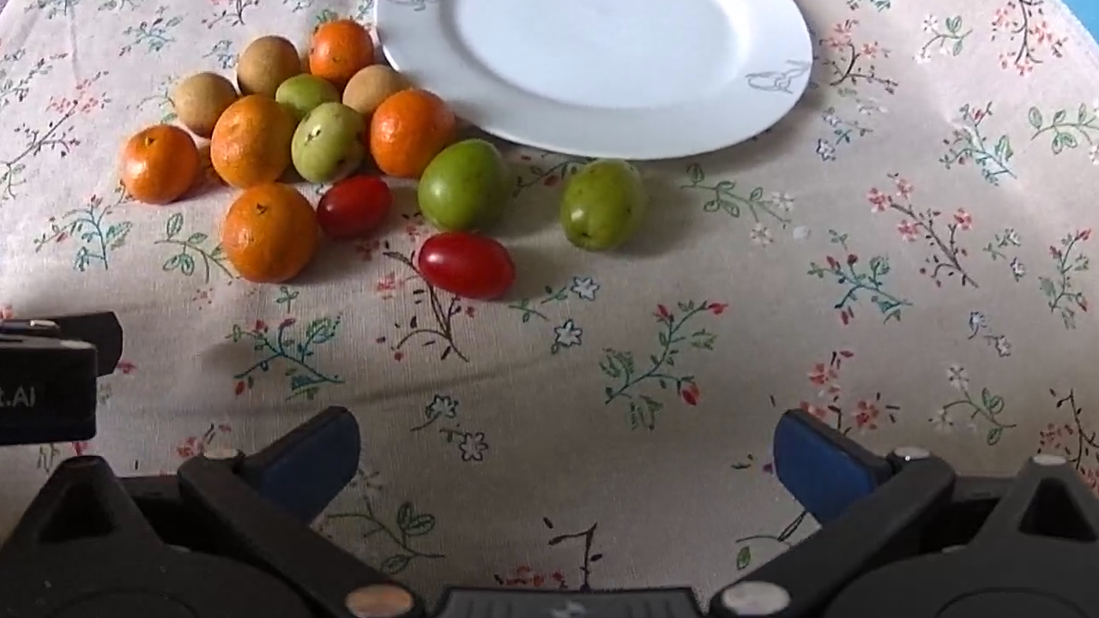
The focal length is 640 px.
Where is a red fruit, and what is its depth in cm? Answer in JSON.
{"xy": [467, 266], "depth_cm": 19.8}
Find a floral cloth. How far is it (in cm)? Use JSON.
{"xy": [968, 255], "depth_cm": 23.8}
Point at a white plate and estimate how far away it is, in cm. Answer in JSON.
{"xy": [572, 26], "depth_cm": 28.5}
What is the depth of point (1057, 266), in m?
0.239
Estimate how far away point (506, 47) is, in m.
0.272
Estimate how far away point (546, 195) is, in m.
0.235
